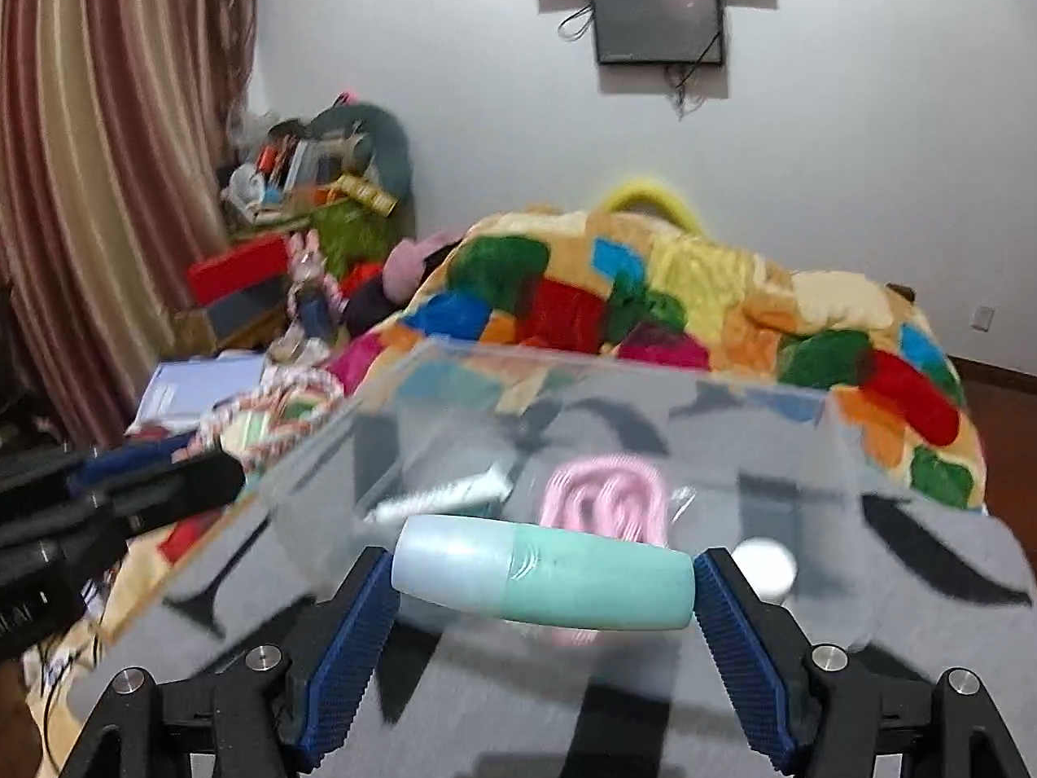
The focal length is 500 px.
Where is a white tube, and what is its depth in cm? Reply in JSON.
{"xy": [441, 498], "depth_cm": 25.8}
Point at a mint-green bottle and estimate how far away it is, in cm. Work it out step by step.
Pixel: (552, 579)
Edges: (537, 625), (552, 529)
Size in the image = sqrt((552 - 537)^2 + (625 - 529)^2) = 97 px
Actual size: about 2.2 cm
Distance from the camera = focal length * actual size / size in the image = 500 * 2.2 / 97 = 11.3 cm
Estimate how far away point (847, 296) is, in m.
0.688
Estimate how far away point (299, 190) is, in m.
1.520
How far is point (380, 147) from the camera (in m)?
1.569
